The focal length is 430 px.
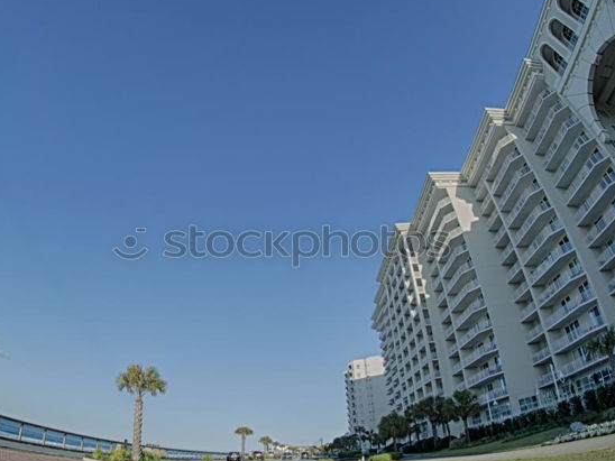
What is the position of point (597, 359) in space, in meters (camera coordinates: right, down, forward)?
(29.82, 13.41, 45.95)

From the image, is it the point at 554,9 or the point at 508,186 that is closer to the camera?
the point at 554,9

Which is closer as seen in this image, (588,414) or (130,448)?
(130,448)

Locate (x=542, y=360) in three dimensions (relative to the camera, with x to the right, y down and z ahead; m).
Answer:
(29.68, 16.62, 56.04)

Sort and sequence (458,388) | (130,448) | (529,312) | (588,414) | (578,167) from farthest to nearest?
(458,388) > (529,312) > (578,167) > (588,414) > (130,448)

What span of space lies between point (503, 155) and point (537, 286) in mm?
18398

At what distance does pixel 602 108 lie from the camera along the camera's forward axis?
162 feet

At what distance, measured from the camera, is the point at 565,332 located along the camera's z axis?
53223 mm

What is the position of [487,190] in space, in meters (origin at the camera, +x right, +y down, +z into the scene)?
(26.98, -5.98, 67.07)

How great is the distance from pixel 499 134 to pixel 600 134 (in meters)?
17.4

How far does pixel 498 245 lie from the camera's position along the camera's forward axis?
220 ft

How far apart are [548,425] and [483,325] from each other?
67.0ft

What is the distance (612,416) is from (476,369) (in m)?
36.0

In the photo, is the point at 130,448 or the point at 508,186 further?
the point at 508,186

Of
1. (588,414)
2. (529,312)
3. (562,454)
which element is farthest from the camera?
(529,312)

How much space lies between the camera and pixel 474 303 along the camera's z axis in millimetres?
68041

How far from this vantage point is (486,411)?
6394 cm

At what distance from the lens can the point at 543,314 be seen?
55.5 metres

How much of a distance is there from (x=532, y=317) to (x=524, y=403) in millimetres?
11229

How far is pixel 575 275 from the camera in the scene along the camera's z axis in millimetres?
50015

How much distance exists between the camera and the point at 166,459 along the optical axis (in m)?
42.5

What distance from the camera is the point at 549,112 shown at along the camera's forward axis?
53248mm

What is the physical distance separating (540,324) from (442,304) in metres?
24.1
